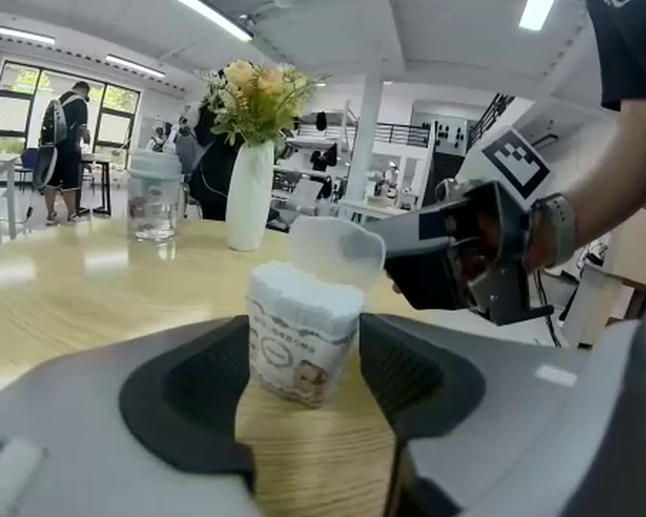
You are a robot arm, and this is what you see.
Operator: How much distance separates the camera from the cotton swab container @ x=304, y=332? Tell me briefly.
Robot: Estimated at 11.1 cm.
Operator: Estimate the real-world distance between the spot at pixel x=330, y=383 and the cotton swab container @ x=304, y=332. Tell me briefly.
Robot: My estimate is 4.1 cm.
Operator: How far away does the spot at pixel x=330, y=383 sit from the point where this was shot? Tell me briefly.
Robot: It's 12.3 cm away.
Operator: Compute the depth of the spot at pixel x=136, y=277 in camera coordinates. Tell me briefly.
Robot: 21.2 cm, roughly.
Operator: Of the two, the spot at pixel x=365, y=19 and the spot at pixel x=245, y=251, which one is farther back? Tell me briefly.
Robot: The spot at pixel x=365, y=19.
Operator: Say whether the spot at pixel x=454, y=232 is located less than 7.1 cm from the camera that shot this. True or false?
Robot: false
